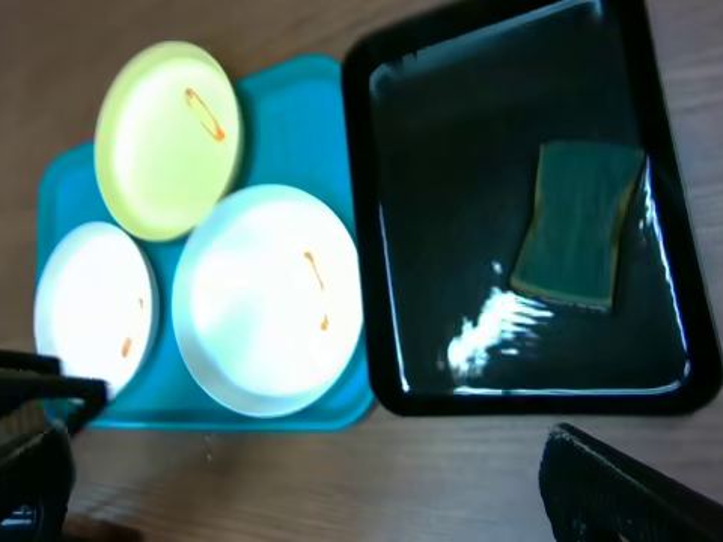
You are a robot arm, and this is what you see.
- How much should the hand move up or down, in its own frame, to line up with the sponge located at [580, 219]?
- 22mm down
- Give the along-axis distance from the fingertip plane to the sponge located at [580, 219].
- ~205mm
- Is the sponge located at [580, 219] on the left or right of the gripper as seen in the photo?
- Right
